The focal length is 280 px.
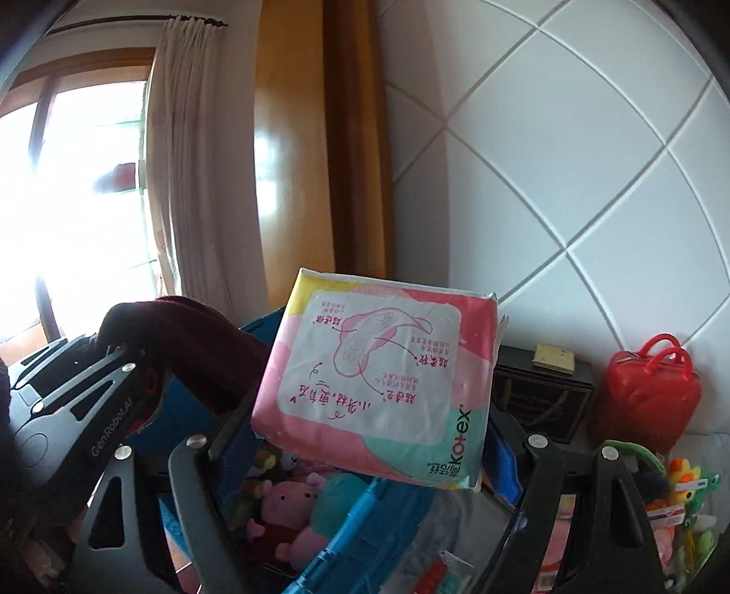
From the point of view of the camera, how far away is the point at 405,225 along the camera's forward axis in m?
0.714

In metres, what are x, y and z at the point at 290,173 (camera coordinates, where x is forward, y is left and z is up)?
(0.674, 0.197, 0.365)

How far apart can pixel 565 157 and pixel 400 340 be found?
0.653m

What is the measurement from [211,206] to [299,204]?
79.2cm

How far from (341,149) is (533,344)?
2.249 ft

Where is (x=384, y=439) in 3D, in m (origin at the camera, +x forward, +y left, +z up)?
(0.076, -0.006, -0.038)

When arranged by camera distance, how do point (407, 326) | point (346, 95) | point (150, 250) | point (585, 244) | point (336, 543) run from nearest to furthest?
point (407, 326)
point (336, 543)
point (585, 244)
point (346, 95)
point (150, 250)

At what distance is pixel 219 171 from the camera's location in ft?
3.741

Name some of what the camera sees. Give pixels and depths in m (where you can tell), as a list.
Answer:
- pink pad package (379,384): 0.083 m
- black box (543,389): 0.497 m
- pink pig (292,507): 0.327 m
- red case (648,393)

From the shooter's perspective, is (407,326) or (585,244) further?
(585,244)

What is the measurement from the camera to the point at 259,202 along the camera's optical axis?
781 millimetres

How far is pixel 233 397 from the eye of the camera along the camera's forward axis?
0.459ft

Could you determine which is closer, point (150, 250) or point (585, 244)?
point (585, 244)

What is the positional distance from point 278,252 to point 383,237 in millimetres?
340

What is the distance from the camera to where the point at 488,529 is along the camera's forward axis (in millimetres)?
347

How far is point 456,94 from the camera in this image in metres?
0.512

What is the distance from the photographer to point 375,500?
0.594 feet

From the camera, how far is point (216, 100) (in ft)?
3.297
